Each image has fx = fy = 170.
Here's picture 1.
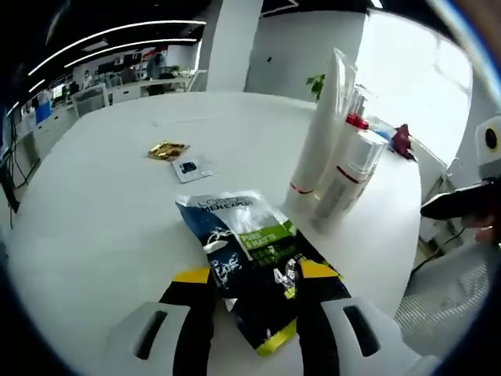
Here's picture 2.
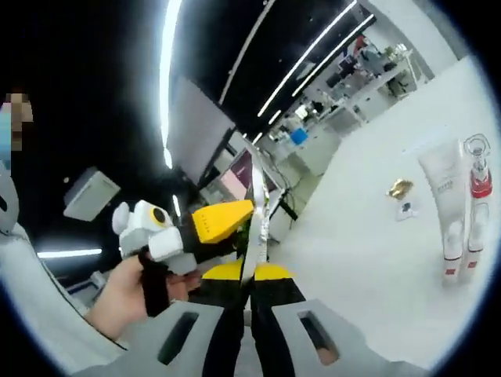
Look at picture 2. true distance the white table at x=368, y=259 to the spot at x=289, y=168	3265 mm
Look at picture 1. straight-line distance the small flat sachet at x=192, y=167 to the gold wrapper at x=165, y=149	83 mm
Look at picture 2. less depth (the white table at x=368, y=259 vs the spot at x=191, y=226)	The spot at x=191, y=226
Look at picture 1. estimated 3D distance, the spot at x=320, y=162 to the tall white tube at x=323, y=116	47 mm
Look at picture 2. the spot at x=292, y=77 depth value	3758 mm
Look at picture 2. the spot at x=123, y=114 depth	1643 mm
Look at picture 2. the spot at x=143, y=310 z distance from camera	129 mm
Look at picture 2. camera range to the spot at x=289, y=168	3398 mm
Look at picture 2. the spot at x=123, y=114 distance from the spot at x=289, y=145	2949 mm
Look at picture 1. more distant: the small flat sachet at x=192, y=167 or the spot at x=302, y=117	The spot at x=302, y=117
